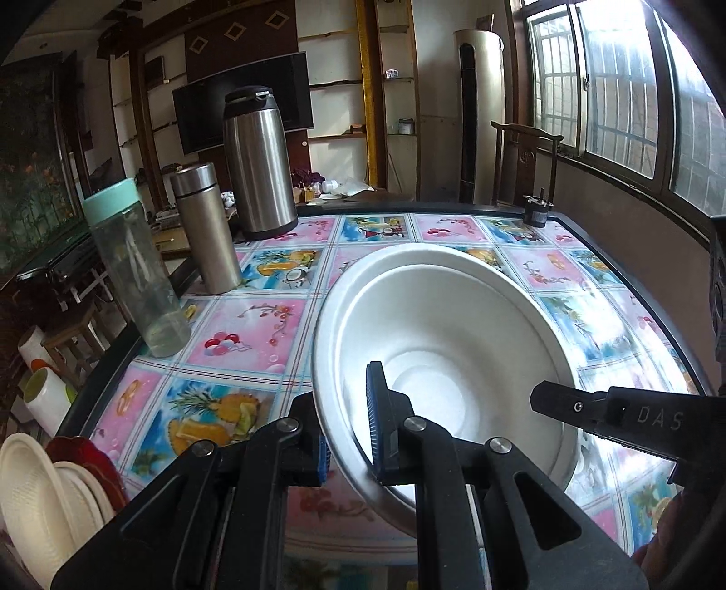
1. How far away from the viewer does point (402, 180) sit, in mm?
Roughly 2183 millimetres from the viewpoint.
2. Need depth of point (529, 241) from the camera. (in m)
The depth is 0.461 metres.
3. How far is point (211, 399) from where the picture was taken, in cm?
Point (211, 399) sits about 23.8 centimetres away.
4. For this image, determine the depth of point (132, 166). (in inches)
It's roughly 81.1 inches from the lens.
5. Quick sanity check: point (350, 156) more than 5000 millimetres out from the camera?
No.
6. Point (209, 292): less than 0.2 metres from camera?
No.
